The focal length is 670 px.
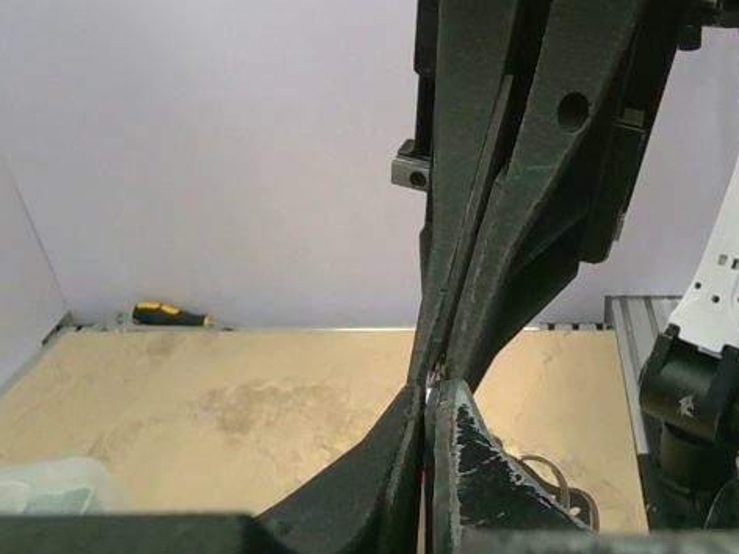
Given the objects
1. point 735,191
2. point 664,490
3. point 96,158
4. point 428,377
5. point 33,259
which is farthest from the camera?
point 33,259

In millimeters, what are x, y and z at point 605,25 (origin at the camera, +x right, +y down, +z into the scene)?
(55, -59, 151)

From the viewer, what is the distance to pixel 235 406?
2.472 feet

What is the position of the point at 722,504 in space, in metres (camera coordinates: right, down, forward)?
(0.283, 0.184, 0.501)

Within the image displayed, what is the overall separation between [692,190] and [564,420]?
0.308 m

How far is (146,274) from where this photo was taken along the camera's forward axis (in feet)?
3.126

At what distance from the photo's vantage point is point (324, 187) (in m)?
0.825

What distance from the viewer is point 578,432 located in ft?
2.076

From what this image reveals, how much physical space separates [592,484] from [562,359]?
0.188 meters

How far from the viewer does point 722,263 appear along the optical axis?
47.0 cm

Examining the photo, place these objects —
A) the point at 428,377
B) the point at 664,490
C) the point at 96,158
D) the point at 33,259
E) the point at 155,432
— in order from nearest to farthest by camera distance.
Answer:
the point at 428,377 → the point at 664,490 → the point at 155,432 → the point at 96,158 → the point at 33,259

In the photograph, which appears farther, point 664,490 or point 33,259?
point 33,259

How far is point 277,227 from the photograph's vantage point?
867 millimetres

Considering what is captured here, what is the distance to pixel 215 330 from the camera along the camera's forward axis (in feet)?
2.940

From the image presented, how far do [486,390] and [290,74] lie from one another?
0.407 m

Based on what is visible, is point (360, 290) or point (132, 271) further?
point (132, 271)

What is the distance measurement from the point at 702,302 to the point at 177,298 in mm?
701

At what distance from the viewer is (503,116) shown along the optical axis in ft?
0.529

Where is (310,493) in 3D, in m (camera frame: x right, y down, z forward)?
(-0.007, 0.028, 0.088)

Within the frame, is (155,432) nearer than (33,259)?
Yes

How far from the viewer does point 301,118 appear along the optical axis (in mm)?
786

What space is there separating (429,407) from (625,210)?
0.107 m

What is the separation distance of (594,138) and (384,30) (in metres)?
0.586
